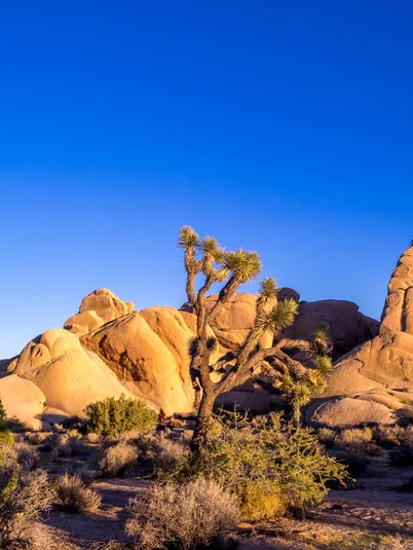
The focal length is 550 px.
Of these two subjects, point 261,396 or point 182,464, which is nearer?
point 182,464

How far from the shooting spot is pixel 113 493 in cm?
1235

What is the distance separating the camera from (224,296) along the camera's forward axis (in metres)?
13.9

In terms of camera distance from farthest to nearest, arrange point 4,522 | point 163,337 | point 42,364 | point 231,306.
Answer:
point 231,306
point 163,337
point 42,364
point 4,522

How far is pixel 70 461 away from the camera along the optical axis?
17559mm

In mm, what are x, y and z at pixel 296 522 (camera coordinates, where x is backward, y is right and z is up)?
(-9029, 1479, -4078)

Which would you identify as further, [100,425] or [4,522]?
[100,425]

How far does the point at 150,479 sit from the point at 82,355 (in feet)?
73.8

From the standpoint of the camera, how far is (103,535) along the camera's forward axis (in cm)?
867

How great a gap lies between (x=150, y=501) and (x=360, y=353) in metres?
32.5

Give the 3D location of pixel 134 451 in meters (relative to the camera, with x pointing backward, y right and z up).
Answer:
(-16.64, -2.18, -5.33)

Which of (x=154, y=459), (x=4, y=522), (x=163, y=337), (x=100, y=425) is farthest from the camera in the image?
(x=163, y=337)

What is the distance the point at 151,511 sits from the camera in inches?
292

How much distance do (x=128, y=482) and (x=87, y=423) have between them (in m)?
13.8

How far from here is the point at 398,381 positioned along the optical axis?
35.5 metres

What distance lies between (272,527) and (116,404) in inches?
708

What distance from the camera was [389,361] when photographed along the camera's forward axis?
37.0 metres

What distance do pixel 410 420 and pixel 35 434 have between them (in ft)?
55.2

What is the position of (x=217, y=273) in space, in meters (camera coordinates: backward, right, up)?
(-14.11, 0.28, 0.02)

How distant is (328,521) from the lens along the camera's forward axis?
358 inches

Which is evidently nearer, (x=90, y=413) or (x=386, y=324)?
(x=90, y=413)

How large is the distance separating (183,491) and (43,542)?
1.93m

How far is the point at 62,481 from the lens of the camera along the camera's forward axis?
10743 mm
